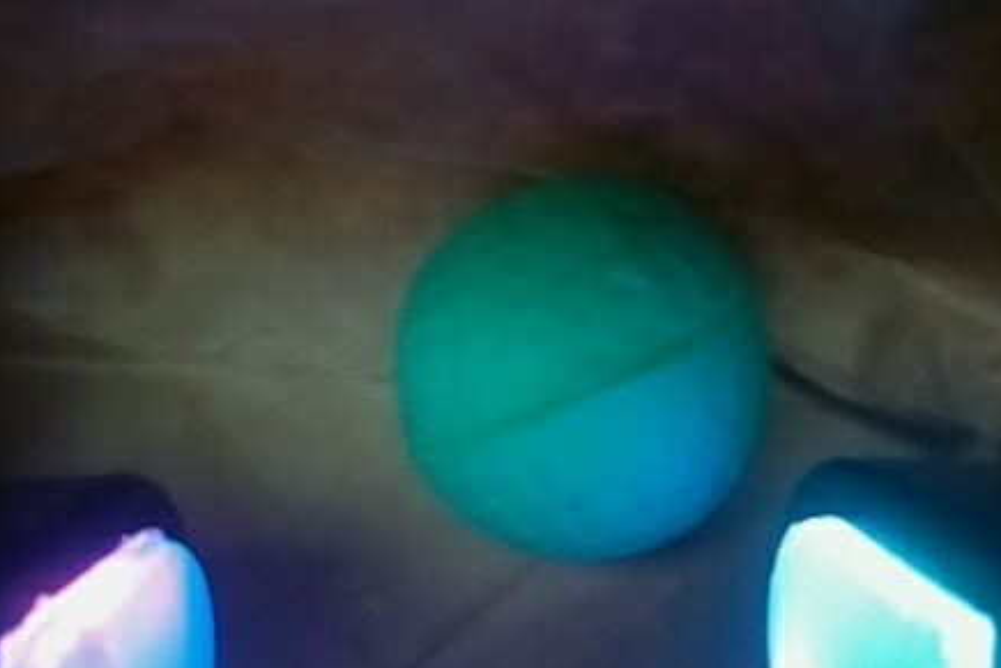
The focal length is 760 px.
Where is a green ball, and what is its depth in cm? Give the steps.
Location: (583, 358)
Opposite edges: (583, 180), (583, 558)
Apparent size = 558 - 180 = 378 px
Real size ≈ 3.9 cm
Distance from the camera = focal length * real size / apparent size = 760 * 3.9 / 378 = 7.8 cm
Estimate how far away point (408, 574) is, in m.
0.09
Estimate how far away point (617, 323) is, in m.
0.07
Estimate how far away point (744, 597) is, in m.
0.08
